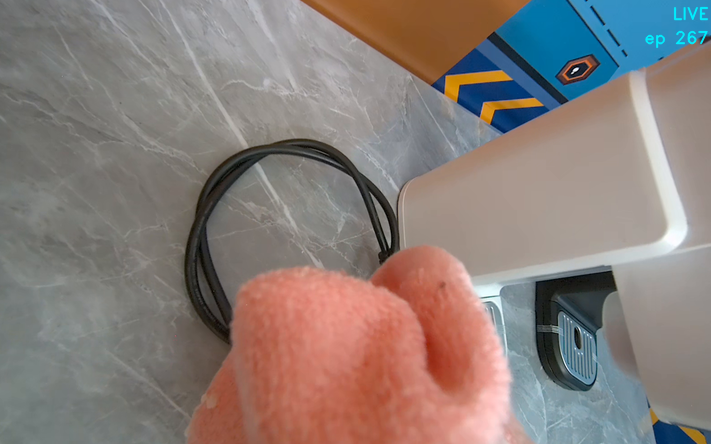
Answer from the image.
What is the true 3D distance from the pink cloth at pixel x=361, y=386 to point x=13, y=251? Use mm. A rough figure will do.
195 mm.
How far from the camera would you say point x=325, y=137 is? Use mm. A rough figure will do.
276 mm.
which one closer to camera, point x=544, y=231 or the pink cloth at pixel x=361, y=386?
The pink cloth at pixel x=361, y=386.
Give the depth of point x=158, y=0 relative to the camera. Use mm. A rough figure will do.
224 mm.
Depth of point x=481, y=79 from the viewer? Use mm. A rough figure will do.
411 mm.
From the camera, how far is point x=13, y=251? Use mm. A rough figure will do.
152 mm.
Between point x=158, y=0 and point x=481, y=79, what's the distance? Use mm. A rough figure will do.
365 mm.
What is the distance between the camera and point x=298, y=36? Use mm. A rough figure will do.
288 mm.
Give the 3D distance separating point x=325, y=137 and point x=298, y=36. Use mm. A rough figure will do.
95 mm.
